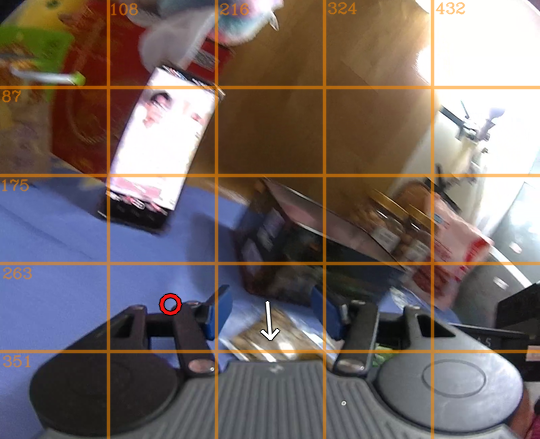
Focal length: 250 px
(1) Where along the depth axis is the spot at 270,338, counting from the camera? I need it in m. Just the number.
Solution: 0.19
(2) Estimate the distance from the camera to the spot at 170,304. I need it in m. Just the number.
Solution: 0.17
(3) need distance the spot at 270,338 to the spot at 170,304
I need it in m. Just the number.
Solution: 0.08
